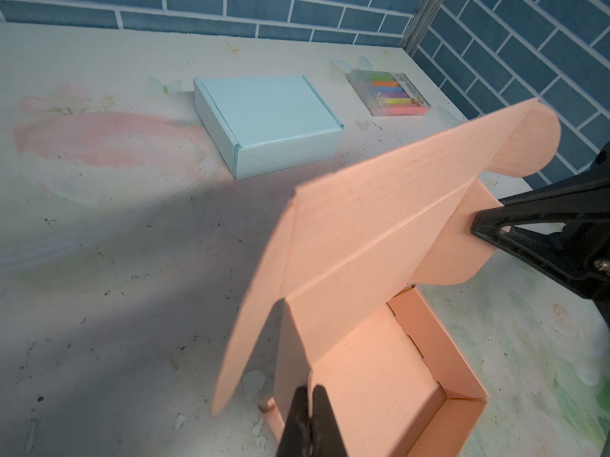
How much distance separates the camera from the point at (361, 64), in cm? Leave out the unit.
56.0
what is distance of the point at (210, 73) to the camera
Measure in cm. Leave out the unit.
38.9
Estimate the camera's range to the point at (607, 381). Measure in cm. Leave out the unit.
31.9
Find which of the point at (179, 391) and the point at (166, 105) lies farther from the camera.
point at (166, 105)
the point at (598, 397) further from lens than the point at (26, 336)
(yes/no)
Yes.
